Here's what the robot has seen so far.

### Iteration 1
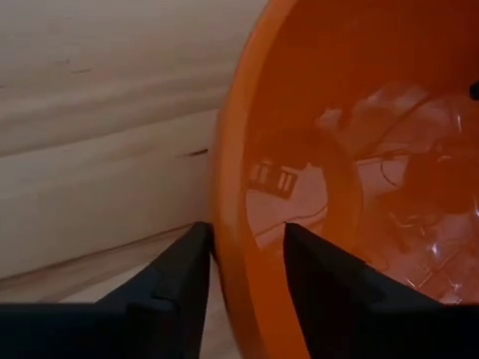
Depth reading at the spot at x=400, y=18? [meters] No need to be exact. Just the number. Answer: 0.16
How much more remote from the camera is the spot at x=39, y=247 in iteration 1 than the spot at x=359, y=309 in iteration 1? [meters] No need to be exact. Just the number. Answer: 0.09
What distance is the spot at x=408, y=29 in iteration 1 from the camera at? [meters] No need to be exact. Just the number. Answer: 0.16

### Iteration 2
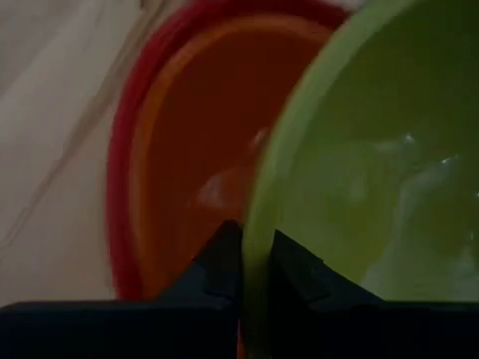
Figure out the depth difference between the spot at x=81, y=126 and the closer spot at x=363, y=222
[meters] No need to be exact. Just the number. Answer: 0.07
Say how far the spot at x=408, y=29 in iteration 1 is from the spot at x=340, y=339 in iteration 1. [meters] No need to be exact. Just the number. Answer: 0.16
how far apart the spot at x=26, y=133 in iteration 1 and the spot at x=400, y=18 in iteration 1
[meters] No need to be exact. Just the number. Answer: 0.19
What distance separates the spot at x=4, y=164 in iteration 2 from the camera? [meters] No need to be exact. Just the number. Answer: 0.18
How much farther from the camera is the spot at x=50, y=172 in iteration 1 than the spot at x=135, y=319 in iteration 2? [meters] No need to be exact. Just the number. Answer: 0.12
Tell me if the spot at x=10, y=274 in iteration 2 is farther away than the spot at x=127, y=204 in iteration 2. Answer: Yes
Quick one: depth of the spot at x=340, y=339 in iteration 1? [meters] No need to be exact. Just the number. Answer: 0.07
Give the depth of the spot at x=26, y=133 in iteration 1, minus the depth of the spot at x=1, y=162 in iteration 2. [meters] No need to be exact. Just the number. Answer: -0.03
